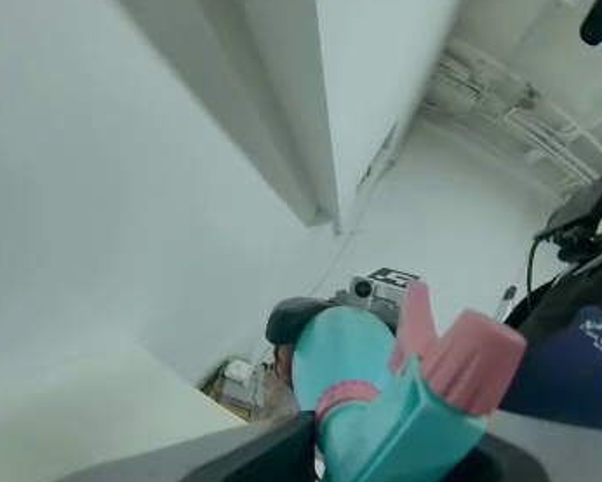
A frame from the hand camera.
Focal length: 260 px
Query: Is the point at [399, 148] nearer to the point the photo was taken from than the point at [526, 100]?
Result: no
Query: Depth of the point at [500, 178] from the viewer? Round it.
Result: approximately 2.2 m
Query: At what distance from the camera does the point at [352, 239] appear? Round it.
Result: approximately 2.3 m
Query: Find the distance between the point at [197, 251] and the camera. Round it.
Result: approximately 0.7 m
Query: Find the real distance, not the image one, between the point at [185, 185] and the point at [197, 251]. Round it.
Result: approximately 0.2 m
Query: How far does the camera sit from the point at [185, 185]? Round it.
Result: approximately 0.5 m
Query: Tell me the distance from the camera to the point at [470, 199]. Round it.
Result: approximately 2.2 m
